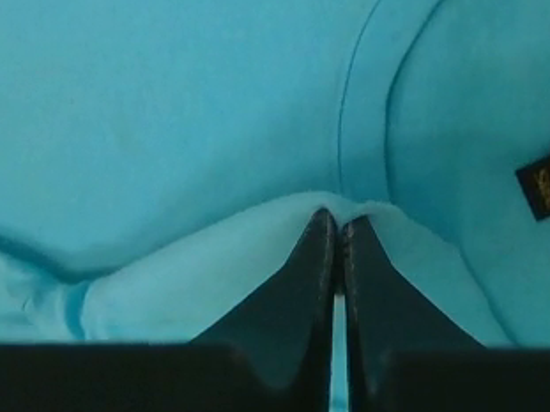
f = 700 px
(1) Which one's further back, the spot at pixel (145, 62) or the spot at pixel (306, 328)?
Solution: the spot at pixel (145, 62)
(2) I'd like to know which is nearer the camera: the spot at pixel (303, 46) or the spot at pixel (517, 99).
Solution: the spot at pixel (517, 99)
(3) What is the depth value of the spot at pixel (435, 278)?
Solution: ~20.8 cm
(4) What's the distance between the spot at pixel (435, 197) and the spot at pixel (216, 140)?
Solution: ~8.3 cm
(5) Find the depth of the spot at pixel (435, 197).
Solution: ~21.5 cm
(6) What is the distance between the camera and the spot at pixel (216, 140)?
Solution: ~25.2 cm
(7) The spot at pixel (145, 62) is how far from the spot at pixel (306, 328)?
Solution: ~19.1 cm
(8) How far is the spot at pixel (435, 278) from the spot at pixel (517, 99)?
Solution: ~5.8 cm
